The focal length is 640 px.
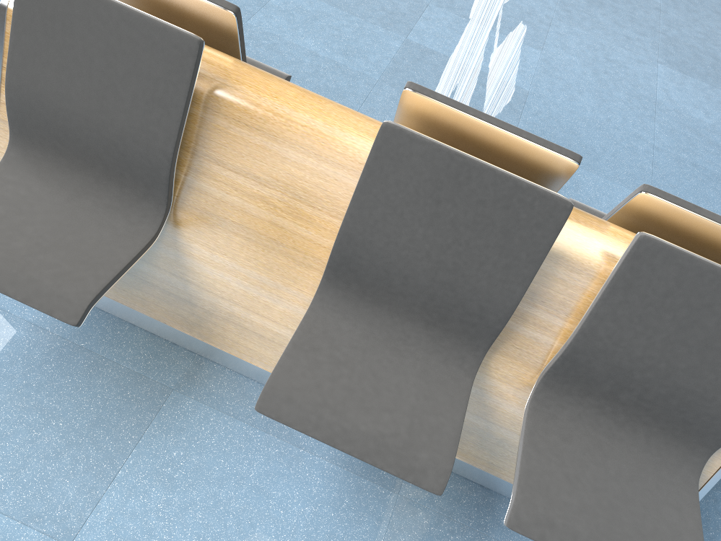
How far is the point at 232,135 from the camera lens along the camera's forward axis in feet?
5.49

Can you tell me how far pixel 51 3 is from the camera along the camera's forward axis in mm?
1567

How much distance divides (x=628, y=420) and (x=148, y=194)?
144cm

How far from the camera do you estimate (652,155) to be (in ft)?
11.2

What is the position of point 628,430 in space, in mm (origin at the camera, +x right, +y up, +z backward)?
(720, -432, -1723)

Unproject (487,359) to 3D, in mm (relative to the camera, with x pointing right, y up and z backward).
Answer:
(353, -248, -1780)

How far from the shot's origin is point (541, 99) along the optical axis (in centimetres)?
350

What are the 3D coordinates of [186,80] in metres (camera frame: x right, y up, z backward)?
(-0.43, 0.47, -1.57)

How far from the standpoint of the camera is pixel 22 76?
166 centimetres

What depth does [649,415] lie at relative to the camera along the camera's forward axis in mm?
1689

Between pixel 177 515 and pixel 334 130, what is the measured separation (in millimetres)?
1093

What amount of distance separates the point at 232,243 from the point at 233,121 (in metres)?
0.35

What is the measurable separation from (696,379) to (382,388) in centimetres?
78

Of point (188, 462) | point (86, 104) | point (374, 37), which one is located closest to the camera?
point (86, 104)

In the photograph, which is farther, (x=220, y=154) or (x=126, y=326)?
(x=126, y=326)

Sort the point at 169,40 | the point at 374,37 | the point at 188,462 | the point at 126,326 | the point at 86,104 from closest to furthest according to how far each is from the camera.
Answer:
the point at 169,40 < the point at 86,104 < the point at 188,462 < the point at 126,326 < the point at 374,37

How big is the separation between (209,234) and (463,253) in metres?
0.72

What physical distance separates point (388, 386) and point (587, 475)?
0.55 m

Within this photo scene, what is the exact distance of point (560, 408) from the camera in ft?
5.68

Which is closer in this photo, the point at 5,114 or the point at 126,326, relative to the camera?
the point at 5,114

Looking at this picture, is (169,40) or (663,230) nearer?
(169,40)

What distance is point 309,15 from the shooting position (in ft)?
11.3

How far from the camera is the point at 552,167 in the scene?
1669 millimetres
